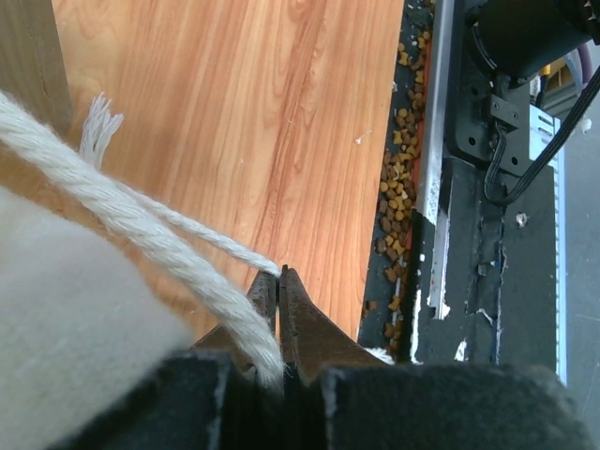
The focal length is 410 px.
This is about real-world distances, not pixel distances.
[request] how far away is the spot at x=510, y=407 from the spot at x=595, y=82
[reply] 28.1 centimetres
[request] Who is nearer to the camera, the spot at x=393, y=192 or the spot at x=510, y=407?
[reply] The spot at x=510, y=407
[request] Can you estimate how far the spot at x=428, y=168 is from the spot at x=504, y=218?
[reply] 6.5 centimetres
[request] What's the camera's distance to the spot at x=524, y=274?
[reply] 28.1 centimetres
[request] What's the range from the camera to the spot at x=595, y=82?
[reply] 24.4 centimetres
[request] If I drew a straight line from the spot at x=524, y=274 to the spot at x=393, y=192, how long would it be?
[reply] 10.6 centimetres
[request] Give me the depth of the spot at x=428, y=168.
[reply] 27.2 centimetres
